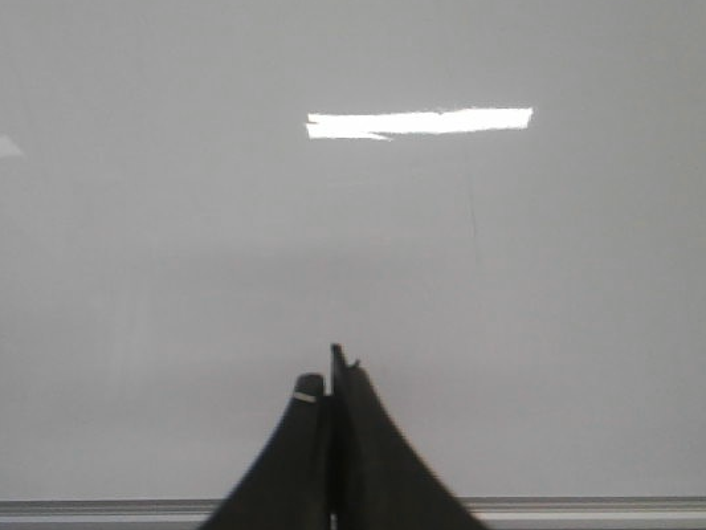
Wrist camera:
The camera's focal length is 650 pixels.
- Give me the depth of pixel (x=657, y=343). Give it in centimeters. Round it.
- 36 centimeters
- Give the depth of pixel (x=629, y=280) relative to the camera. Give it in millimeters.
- 351 millimeters
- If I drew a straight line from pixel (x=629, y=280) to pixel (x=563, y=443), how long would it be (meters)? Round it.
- 0.10 meters
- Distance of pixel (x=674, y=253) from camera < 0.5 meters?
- yes
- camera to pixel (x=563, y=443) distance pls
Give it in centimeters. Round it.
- 37 centimeters
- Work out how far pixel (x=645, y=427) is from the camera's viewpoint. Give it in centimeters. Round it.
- 37 centimeters
